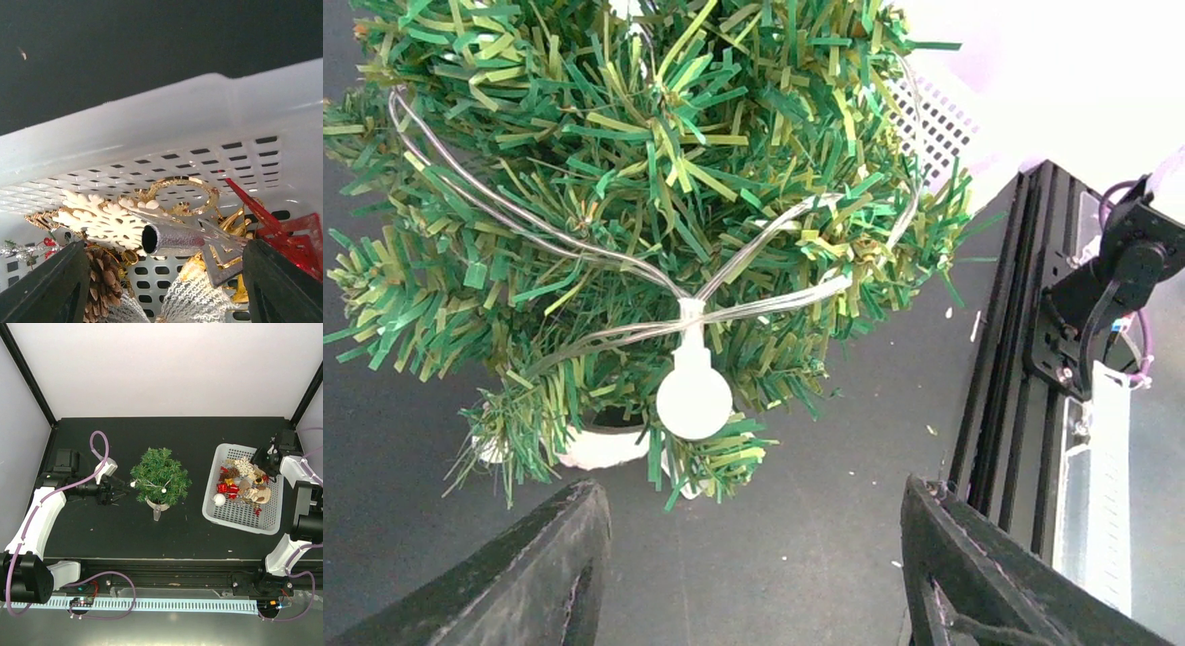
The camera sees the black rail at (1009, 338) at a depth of 506 mm.
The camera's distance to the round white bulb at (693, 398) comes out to 108 mm.
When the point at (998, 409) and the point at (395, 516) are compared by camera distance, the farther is the point at (998, 409).
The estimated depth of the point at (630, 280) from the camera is 129 mm.
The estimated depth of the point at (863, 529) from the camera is 344 mm.
